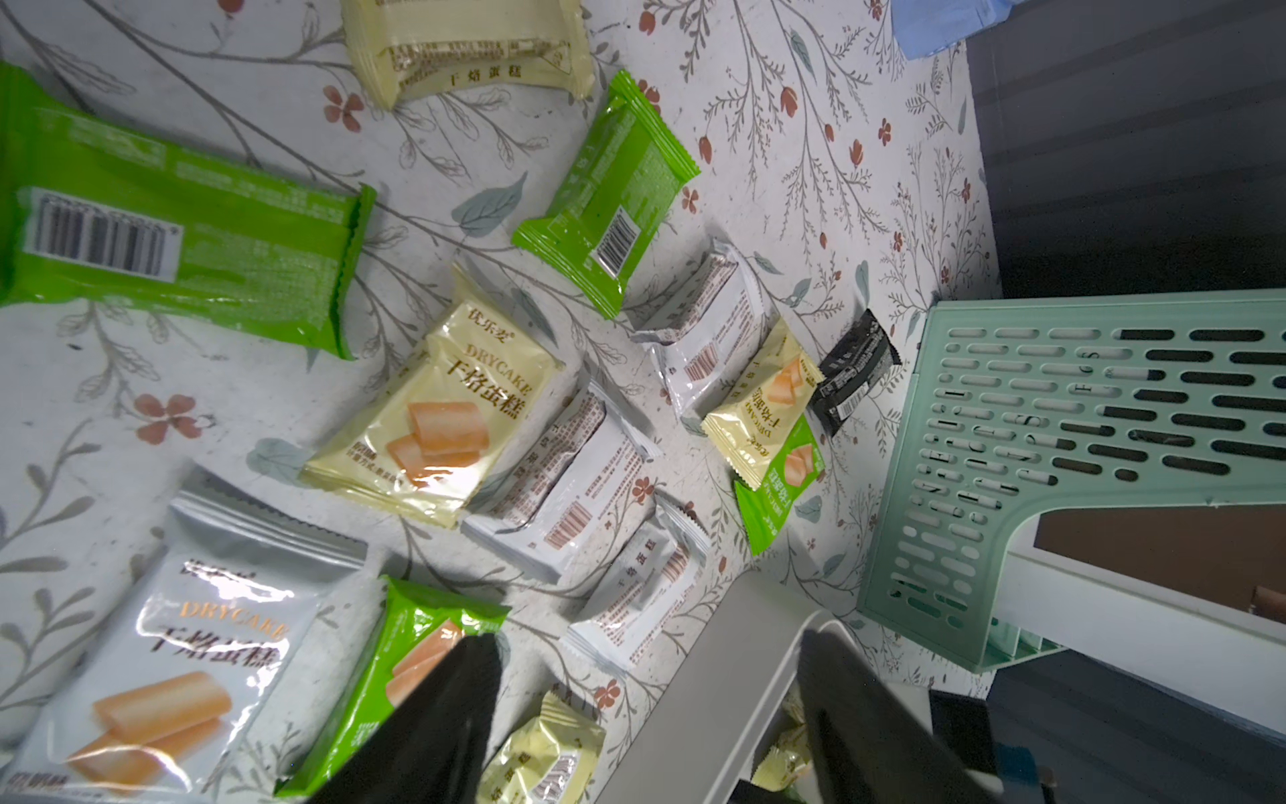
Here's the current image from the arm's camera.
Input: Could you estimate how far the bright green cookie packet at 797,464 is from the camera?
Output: 28.9cm.
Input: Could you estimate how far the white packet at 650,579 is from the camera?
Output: 22.4cm.
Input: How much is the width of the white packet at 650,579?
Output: 4.0cm.
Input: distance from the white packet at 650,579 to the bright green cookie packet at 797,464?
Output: 12.4cm.
